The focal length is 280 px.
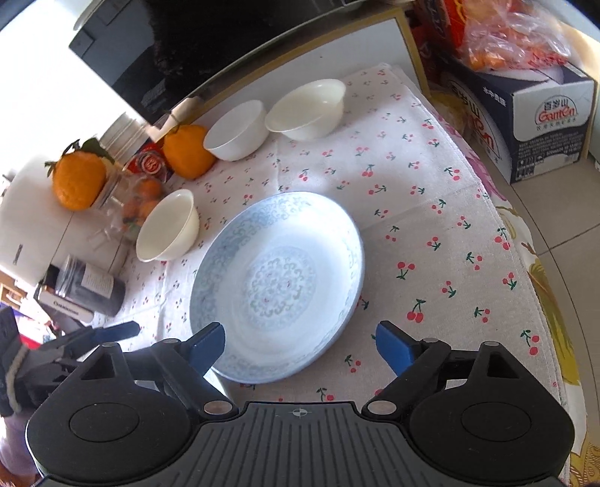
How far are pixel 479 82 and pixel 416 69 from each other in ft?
0.421

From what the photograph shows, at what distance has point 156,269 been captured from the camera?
367 mm

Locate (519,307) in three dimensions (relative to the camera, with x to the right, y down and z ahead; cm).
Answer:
(14.4, 3.2, 14.1)

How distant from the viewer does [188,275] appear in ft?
1.060

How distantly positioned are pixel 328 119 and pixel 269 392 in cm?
28.3

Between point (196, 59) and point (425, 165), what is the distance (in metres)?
0.341

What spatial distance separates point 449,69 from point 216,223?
594 millimetres

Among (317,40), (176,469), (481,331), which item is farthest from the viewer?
(317,40)

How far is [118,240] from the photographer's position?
16.98 inches

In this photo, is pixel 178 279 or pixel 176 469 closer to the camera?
pixel 176 469

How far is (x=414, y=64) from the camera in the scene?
36.7 centimetres

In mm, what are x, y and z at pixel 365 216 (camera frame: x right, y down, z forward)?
(56, -37, 238)

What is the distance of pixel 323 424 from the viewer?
5.1cm

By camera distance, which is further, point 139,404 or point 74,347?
point 74,347

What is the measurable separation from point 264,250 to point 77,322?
1.310 ft

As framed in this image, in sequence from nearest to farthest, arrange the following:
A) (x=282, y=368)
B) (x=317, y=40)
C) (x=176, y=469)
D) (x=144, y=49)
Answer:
(x=176, y=469), (x=282, y=368), (x=144, y=49), (x=317, y=40)

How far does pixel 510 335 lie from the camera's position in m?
0.137

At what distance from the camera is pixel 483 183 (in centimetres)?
19.1

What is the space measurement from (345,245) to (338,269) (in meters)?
0.020

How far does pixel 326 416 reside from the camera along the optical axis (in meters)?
0.054

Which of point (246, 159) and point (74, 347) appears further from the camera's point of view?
point (246, 159)

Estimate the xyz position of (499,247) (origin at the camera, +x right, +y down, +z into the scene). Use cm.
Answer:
(14.1, -0.8, 16.2)

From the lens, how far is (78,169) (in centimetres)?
29.5
